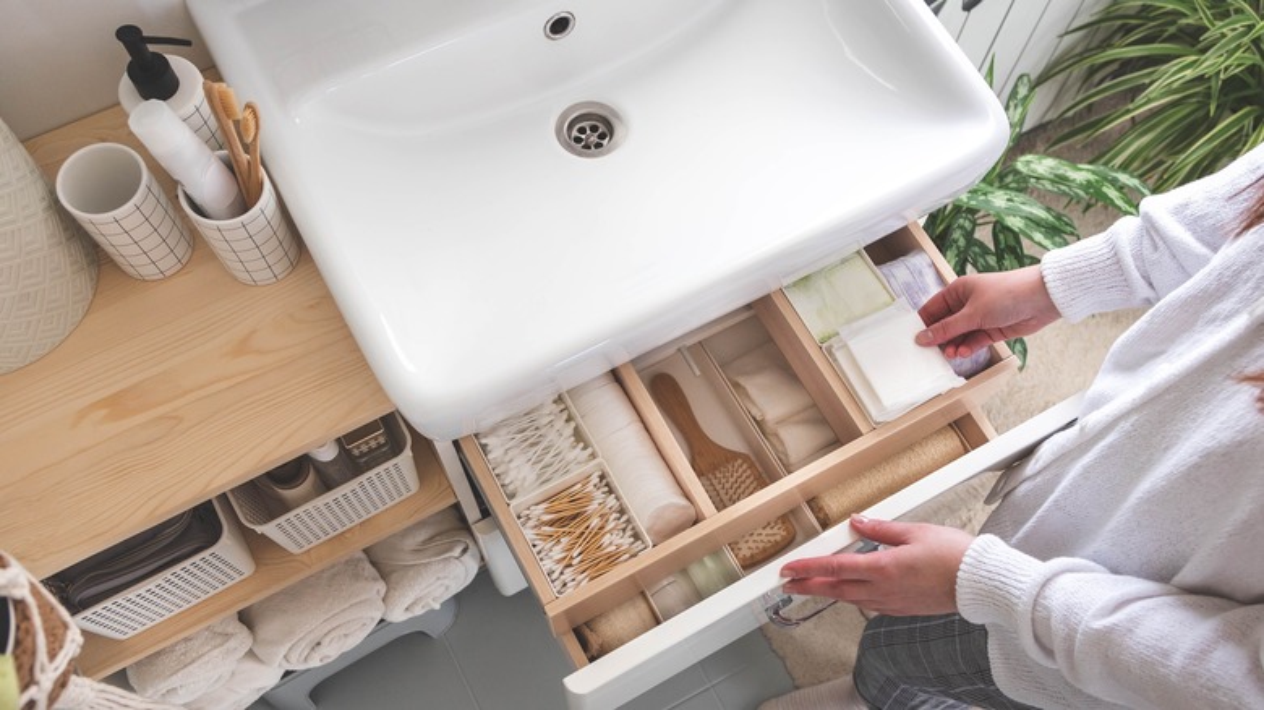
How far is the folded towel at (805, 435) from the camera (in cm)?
96.0
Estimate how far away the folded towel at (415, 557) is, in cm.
121.4
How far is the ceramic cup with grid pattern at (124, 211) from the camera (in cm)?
76.3
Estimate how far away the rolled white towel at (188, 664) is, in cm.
106.3
